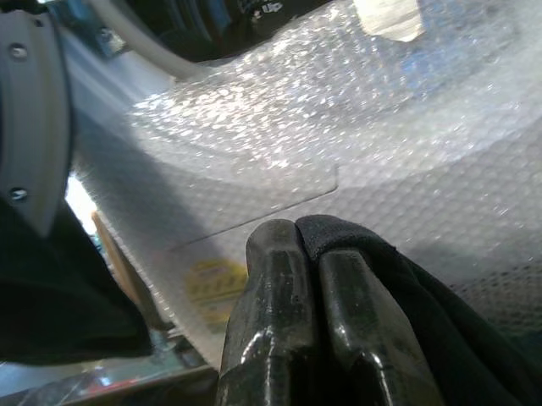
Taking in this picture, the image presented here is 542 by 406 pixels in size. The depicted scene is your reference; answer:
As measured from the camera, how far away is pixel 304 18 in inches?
9.14

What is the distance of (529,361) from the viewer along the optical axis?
0.088 m

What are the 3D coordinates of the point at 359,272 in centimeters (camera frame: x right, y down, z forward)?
(1.6, 1.4, 6.7)

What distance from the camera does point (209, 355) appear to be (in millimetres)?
352

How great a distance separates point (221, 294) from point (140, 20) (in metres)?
0.239

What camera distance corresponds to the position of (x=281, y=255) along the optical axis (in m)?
0.072

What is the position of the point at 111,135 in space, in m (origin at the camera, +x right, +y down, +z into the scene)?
(-0.129, -0.053, 0.270)

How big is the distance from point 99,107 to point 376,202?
0.731 ft

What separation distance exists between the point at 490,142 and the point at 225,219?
0.192 meters

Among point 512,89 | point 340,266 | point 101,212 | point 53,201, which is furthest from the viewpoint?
point 101,212

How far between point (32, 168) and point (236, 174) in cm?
14.1

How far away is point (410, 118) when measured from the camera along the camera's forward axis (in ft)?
0.725

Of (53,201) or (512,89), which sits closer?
(512,89)

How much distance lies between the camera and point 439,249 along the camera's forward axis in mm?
245

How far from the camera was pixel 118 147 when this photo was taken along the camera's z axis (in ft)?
0.893

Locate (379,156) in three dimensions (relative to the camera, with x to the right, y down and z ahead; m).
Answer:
(0.071, -0.031, 0.231)

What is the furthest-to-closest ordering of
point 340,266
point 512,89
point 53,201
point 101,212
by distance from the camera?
point 101,212 > point 53,201 > point 512,89 > point 340,266

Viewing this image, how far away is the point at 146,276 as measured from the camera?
326mm

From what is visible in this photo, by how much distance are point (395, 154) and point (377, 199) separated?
1.29 inches

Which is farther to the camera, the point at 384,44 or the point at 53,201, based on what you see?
the point at 53,201

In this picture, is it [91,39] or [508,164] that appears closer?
[508,164]

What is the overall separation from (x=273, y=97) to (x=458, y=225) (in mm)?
156

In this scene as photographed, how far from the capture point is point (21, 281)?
0.182m
